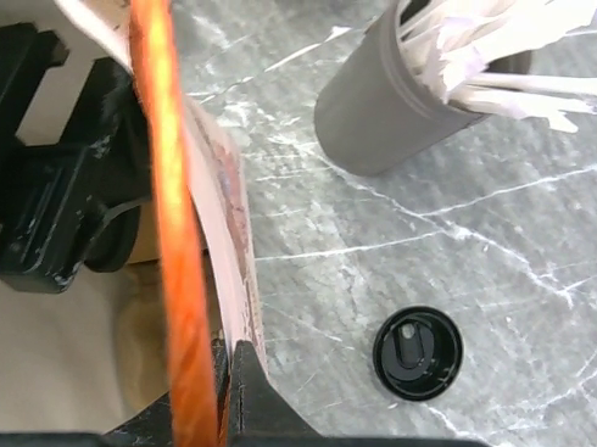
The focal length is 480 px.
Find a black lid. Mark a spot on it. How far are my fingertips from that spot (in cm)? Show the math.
Where the fingertips would meet: at (232, 349), depth ~ 14.9 cm
Black lid: at (417, 350), depth ~ 46.1 cm
Forward = object depth - fingertip depth = 46.1 - 14.9 = 31.2 cm
Right of the fingertips ~ 16.7 cm
Down from the fingertips ~ 4.0 cm
Total distance = sqrt(forward**2 + right**2 + down**2) = sqrt(31.2**2 + 16.7**2 + 4.0**2) = 35.6 cm
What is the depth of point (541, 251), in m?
0.501
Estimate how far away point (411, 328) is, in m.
0.461
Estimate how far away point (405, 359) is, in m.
0.458
